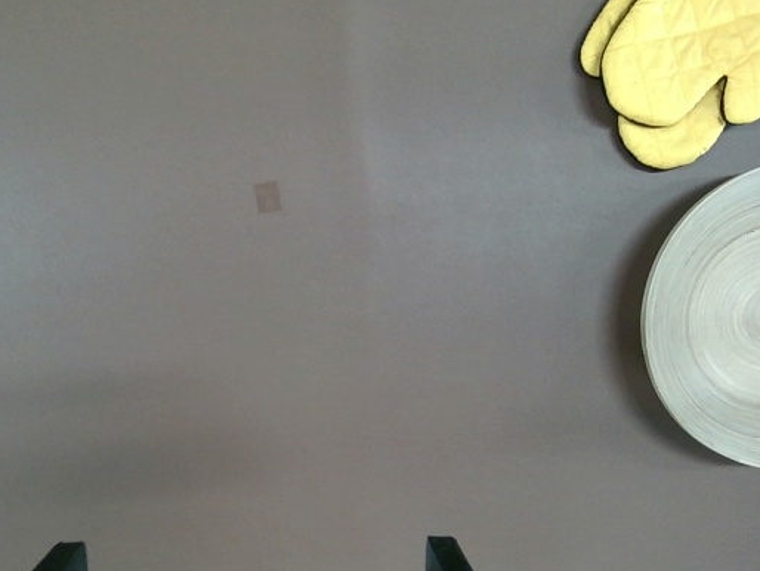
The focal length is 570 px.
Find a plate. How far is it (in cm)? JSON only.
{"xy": [703, 301], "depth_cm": 56.5}
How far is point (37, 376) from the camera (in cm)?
59.7
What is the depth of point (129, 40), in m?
0.562
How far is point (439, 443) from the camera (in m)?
0.601
